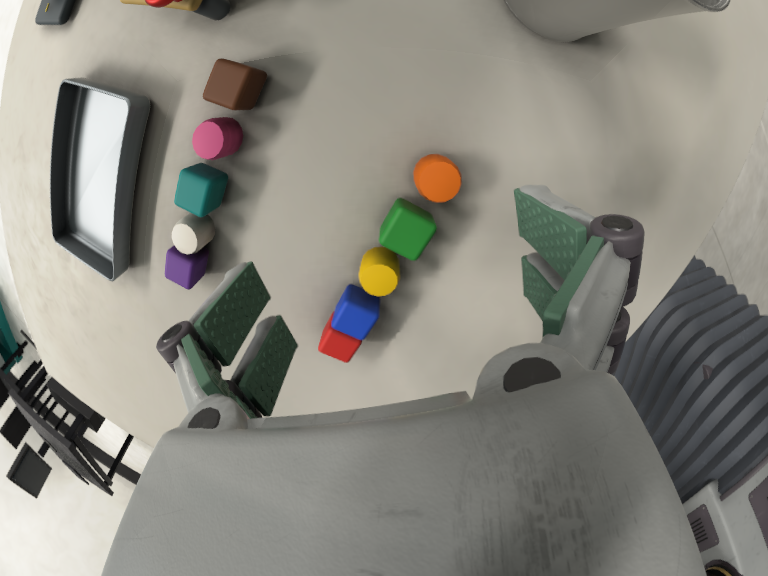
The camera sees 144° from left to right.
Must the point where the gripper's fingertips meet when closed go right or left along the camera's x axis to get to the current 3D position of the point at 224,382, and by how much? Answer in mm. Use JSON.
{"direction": "left", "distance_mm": 50}

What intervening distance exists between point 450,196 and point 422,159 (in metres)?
0.032

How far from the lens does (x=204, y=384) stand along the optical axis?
60 mm

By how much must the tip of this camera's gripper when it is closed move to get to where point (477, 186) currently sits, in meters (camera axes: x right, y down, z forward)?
(0.063, -0.067, 0.074)

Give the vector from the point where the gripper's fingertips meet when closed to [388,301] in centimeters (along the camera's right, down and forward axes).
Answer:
(0.1, 1.6, 12.6)

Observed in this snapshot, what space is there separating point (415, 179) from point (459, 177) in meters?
0.028

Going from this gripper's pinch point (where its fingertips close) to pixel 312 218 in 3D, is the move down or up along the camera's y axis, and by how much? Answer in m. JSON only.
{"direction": "up", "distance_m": 0.047}

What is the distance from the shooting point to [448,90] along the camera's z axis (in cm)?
16.9

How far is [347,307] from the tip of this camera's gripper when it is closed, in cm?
10.0

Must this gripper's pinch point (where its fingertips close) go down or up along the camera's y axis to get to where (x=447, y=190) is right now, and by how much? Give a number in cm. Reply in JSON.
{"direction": "up", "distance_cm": 5.5}

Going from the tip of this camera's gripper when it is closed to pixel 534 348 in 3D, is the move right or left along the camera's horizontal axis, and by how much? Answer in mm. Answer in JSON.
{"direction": "right", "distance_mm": 19}

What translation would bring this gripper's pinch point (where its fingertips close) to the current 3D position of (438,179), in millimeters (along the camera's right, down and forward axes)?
(30, -61, 46)

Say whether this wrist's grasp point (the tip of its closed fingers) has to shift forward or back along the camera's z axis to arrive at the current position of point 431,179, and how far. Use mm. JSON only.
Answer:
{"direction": "forward", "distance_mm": 47}

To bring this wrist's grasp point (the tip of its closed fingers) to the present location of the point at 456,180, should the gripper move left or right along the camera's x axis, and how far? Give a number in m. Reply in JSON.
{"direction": "right", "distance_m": 0.041}

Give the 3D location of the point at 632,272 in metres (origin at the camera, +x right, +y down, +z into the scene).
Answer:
(0.064, -0.004, 0.060)

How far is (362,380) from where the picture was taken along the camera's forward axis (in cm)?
30.8

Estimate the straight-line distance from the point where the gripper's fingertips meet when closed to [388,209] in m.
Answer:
0.100

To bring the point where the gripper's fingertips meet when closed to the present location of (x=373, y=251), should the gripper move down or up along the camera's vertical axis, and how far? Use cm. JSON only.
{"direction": "up", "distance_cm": 2.2}

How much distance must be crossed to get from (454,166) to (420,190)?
0.086ft

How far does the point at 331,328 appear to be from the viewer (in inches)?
9.34
